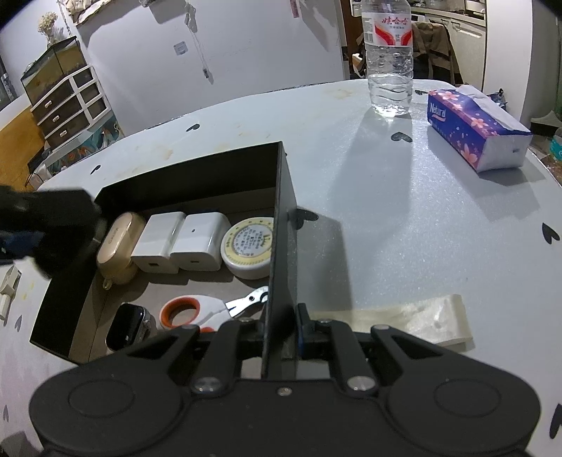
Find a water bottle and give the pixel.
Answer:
(388,56)

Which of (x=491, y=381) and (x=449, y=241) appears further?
(x=449, y=241)

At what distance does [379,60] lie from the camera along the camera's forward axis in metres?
0.27

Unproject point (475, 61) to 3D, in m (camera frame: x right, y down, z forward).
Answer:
(1.279, -1.238, 1.082)

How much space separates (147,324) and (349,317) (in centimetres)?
15.4

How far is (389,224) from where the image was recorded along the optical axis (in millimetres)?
206

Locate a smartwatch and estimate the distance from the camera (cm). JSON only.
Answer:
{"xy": [126, 327], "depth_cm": 17.4}

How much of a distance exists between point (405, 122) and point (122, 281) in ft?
1.27

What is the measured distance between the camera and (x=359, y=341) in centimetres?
8.3

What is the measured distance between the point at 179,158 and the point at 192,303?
26.1 cm

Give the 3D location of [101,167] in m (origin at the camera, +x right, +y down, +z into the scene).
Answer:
(-0.400, -0.166, 0.443)

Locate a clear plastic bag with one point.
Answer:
(404,322)

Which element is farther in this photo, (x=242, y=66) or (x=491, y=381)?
(x=242, y=66)

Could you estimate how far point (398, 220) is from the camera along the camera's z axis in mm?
206

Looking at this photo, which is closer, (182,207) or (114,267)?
(114,267)

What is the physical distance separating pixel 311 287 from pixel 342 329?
9.9 cm

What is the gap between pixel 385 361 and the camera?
2.80 inches

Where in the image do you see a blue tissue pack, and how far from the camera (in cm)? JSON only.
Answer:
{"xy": [474, 127], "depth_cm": 19.6}

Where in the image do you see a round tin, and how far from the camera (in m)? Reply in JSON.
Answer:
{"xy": [249, 248], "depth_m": 0.194}

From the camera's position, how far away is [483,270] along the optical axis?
0.523ft

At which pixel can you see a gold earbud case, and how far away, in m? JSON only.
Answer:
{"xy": [118, 244], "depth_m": 0.201}

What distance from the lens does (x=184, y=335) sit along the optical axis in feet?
0.26

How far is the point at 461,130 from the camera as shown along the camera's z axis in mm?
220
